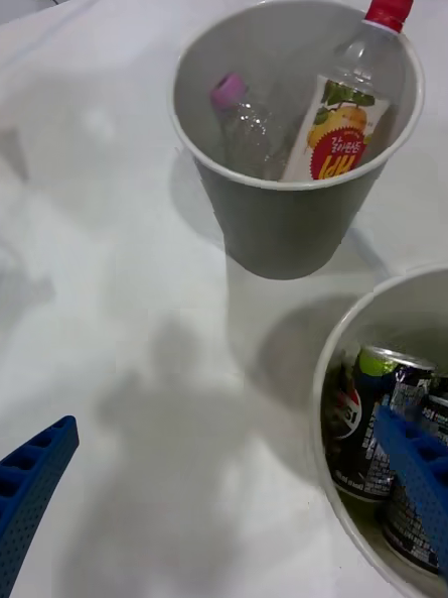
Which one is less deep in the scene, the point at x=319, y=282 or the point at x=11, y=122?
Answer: The point at x=319, y=282.
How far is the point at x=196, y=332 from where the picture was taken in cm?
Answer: 49.3 cm.
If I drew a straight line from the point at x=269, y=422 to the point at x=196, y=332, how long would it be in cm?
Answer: 13.8 cm.
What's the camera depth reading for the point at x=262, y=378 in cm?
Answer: 46.4 cm.
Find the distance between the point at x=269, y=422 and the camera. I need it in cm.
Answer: 44.5 cm.
